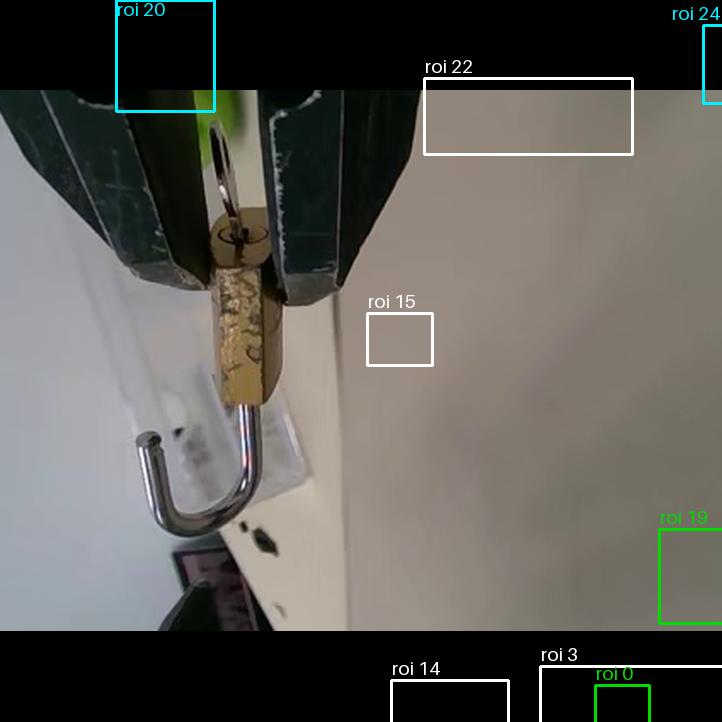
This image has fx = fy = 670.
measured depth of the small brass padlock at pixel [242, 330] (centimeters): 10
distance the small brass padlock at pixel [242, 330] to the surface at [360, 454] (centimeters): 27
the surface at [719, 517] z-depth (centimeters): 17
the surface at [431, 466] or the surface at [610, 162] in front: surface at [610, 162]
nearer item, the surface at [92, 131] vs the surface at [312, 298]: surface at [92, 131]
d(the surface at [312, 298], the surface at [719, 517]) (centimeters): 13
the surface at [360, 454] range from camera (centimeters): 36
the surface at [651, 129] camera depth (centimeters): 14
